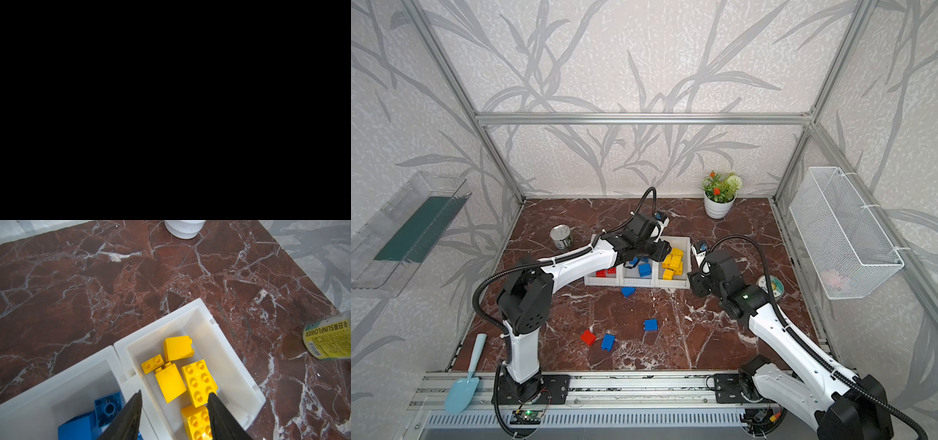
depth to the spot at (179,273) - 10.6in
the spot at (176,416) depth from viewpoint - 7.4in
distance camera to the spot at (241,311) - 10.7in
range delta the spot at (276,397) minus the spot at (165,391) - 2.5in
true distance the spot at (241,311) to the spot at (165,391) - 8.8in
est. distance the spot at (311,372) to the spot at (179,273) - 13.5in
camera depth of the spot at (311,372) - 10.3in
